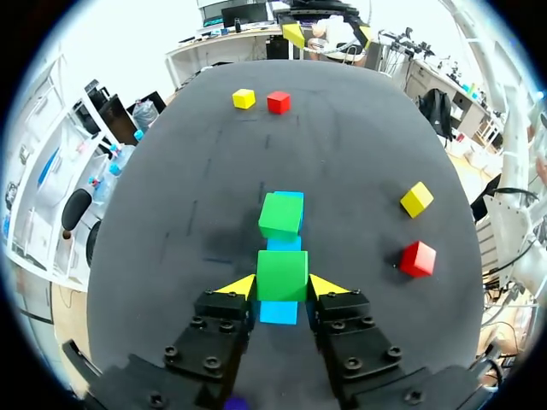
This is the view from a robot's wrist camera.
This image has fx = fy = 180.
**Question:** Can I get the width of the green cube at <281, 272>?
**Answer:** Approx. 0.032 m

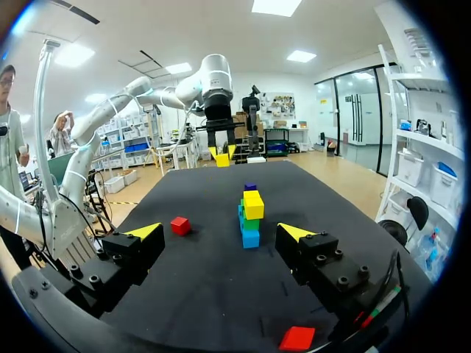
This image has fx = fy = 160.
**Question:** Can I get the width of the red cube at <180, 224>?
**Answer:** Approx. 0.046 m

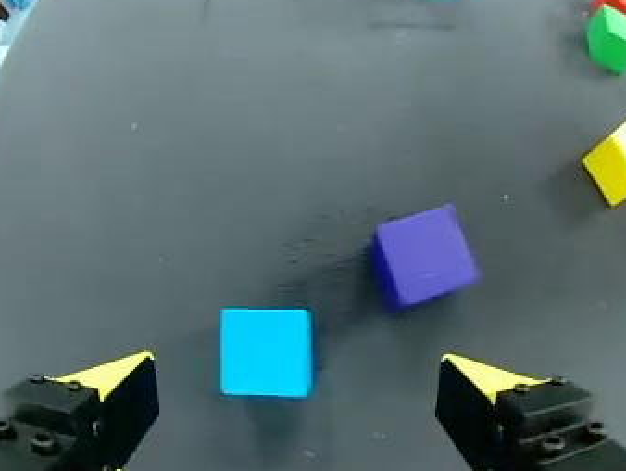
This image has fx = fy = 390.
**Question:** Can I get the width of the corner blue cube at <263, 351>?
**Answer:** Approx. 0.032 m

